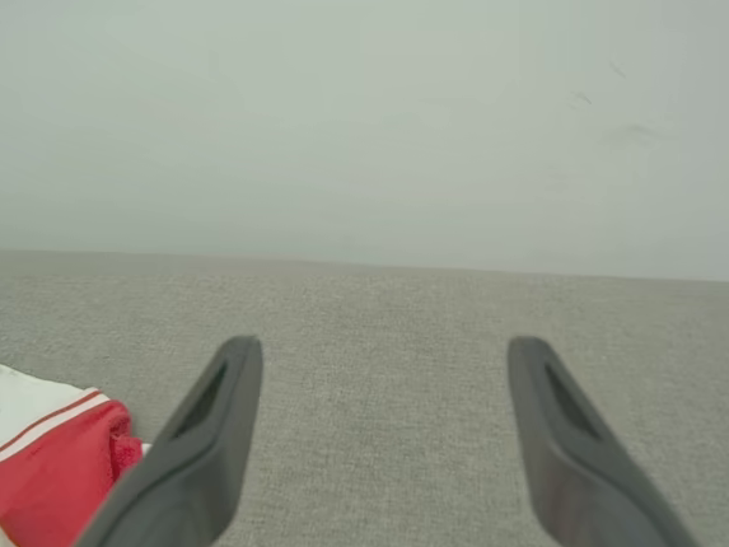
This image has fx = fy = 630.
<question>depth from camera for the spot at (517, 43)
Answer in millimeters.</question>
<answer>553 millimeters</answer>
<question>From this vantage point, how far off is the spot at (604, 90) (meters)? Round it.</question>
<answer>0.56 meters</answer>
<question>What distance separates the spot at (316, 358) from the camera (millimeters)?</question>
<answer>364 millimeters</answer>
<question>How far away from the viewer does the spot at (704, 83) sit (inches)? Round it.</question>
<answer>21 inches</answer>
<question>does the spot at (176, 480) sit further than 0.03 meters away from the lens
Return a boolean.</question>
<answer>True</answer>
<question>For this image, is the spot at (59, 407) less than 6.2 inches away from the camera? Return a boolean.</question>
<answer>False</answer>
